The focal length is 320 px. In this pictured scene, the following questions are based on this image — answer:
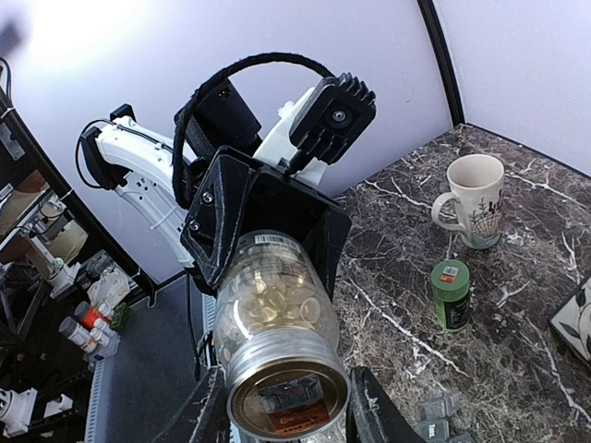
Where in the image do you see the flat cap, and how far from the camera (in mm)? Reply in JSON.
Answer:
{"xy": [288, 399], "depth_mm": 88}

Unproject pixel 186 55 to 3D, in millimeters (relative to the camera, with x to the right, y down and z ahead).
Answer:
(-212, -354, 588)

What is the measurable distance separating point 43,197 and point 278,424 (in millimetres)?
962

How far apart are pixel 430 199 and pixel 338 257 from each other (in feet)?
1.695

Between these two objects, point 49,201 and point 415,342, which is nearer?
point 415,342

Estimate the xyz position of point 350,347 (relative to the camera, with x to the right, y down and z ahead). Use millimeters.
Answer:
(98, 193, 456)

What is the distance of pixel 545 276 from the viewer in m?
0.367

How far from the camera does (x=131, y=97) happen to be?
59.3 centimetres

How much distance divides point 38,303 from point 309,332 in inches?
167.10

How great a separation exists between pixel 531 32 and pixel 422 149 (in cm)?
41.7

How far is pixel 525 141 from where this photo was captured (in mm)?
602

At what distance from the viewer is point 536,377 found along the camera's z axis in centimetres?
27.8

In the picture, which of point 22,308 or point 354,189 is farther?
point 22,308

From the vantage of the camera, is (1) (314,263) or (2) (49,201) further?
(2) (49,201)

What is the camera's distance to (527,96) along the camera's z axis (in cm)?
52.7

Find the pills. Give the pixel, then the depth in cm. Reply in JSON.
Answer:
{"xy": [272, 300], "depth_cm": 11.0}

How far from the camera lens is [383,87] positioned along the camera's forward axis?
0.740 m

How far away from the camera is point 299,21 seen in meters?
0.614

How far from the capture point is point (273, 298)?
0.366 feet
